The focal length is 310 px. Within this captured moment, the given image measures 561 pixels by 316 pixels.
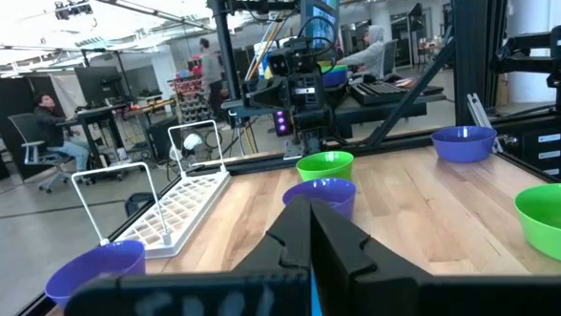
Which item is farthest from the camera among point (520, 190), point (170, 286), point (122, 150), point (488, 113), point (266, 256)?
point (122, 150)

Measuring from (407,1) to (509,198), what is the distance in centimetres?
396.8

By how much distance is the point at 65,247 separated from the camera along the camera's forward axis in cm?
251.3

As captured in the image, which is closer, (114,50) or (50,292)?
(50,292)

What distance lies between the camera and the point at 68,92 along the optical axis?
412.6cm

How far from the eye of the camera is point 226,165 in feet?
2.441

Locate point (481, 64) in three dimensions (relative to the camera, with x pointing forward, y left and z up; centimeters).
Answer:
(66.1, -43.7, 20.4)

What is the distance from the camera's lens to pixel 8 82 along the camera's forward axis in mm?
3995

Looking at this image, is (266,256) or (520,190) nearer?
(266,256)

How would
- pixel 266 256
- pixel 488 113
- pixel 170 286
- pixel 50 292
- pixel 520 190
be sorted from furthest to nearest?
pixel 488 113 > pixel 520 190 > pixel 50 292 > pixel 266 256 > pixel 170 286

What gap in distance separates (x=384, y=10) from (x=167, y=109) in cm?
307.7

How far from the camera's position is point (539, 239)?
320mm

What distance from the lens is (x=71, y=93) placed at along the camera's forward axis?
4135 millimetres

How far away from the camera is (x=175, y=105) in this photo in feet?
13.548

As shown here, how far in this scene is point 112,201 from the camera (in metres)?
3.222

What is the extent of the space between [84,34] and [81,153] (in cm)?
166.8

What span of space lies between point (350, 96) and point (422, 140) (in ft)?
1.031

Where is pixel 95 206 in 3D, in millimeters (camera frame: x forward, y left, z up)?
(3197, 1909, -503)

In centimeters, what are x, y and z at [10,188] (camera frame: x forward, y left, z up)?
(446.8, 389.7, -44.1)

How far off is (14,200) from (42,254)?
2.127m

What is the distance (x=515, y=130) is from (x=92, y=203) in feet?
12.198

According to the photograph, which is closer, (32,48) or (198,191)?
(198,191)

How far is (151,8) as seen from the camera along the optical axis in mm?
4080
